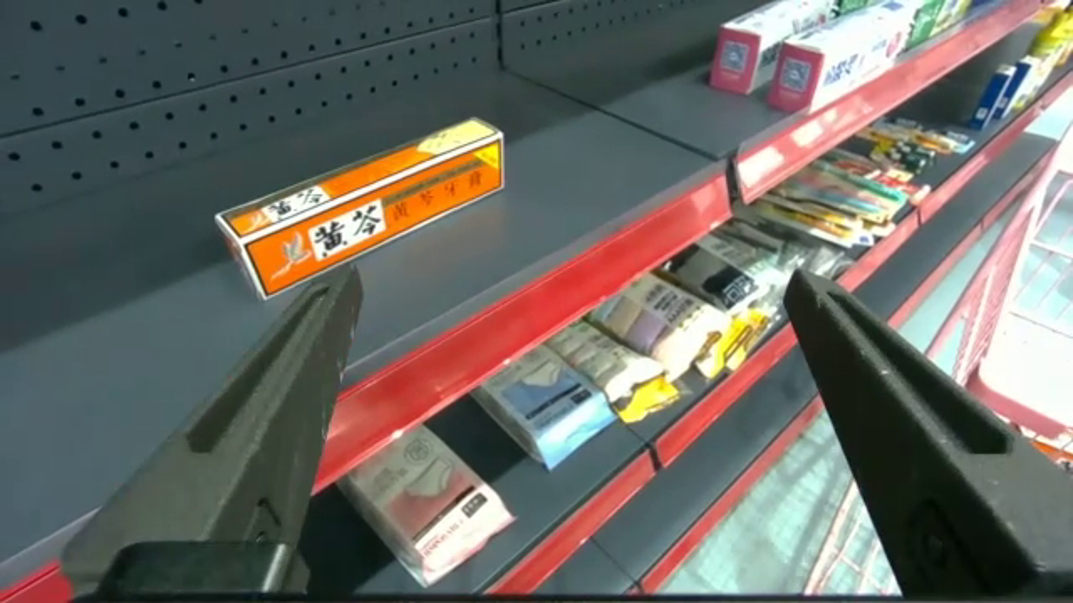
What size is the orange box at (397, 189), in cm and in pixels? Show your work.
Physical size ≈ 18.8 cm
Edges: (237, 258), (504, 144)
Size in pixels = √((504 − 237)² + (258 − 144)²) = 290 px
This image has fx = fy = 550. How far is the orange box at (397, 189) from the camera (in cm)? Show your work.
Distance from the camera = focal length × physical size ÷ size in pixels = 550 × 18.8 ÷ 290 = 35.7 cm
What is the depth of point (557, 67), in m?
0.62
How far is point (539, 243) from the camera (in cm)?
36.2
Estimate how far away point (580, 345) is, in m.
0.82
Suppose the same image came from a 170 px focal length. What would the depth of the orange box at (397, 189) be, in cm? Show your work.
Distance from the camera = focal length × physical size ÷ size in pixels = 170 × 18.8 ÷ 290 = 11.0 cm
